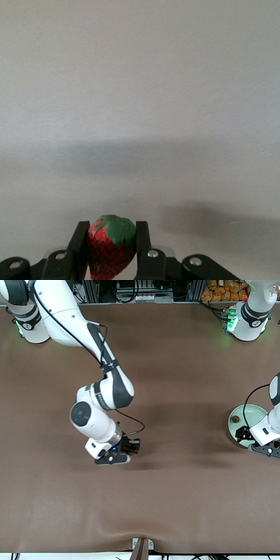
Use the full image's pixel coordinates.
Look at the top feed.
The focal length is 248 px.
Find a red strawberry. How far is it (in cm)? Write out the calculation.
Pixel: (109, 252)
Endpoints: (111, 215), (111, 278)
Span in the image = 278 − 215 = 63 px
Physical span ≈ 3.6 cm
Distance from the camera = focal length × physical span ÷ span in the image = 248 × 3.6 ÷ 63 = 14.2 cm
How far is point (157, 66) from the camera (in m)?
0.207
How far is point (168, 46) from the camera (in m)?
0.203
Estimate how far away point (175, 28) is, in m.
0.201
